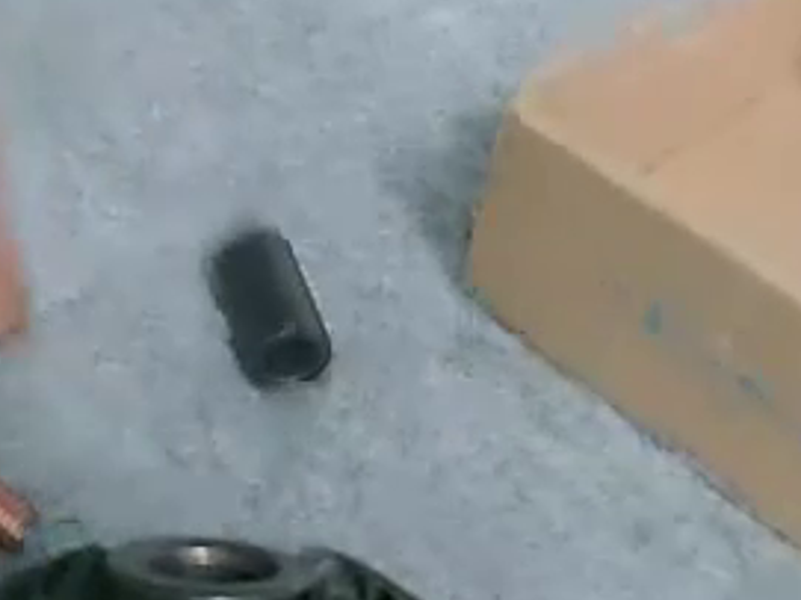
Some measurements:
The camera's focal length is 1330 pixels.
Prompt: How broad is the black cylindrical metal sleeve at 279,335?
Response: 1.8 centimeters

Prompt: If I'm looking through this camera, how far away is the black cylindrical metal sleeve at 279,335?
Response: 26.4 centimeters

